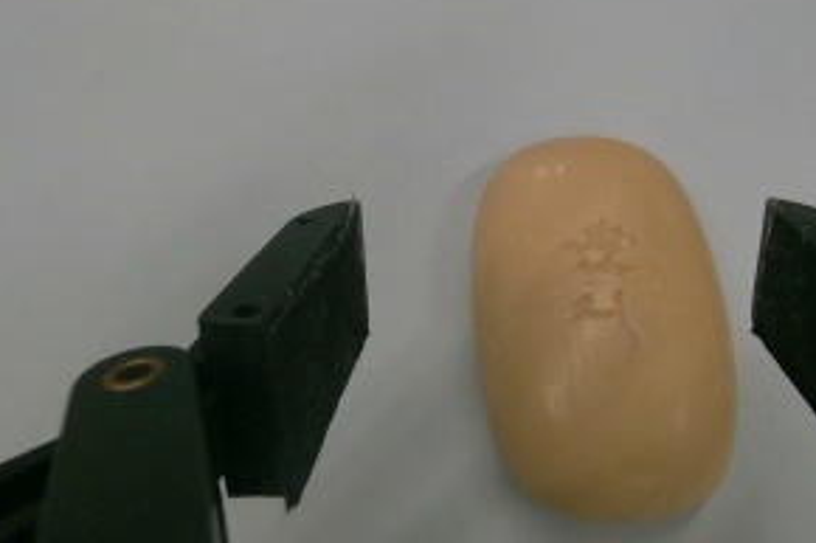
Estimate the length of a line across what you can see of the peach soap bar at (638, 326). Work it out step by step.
Physical size ≈ 5.7 cm
Opposite edges: (475, 341), (727, 318)
Size in the image = √((727 - 475)² + (341 - 318)²) = 253 px
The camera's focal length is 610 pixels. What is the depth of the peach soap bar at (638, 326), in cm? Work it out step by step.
Depth = focal length · physical size / size in the image = 610 · 5.7 / 253 = 13.7 cm
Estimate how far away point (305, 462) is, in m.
0.07
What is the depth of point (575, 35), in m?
0.20
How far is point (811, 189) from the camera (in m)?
0.18
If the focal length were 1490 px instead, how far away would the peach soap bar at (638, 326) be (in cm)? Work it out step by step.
Depth = focal length · physical size / size in the image = 1490 · 5.7 / 253 = 33.6 cm
